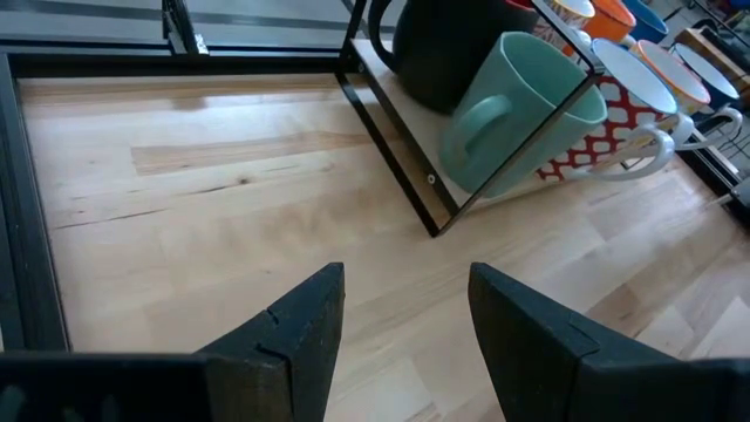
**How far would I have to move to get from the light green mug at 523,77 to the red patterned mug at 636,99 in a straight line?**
0.080 m

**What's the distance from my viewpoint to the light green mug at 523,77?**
0.280 m

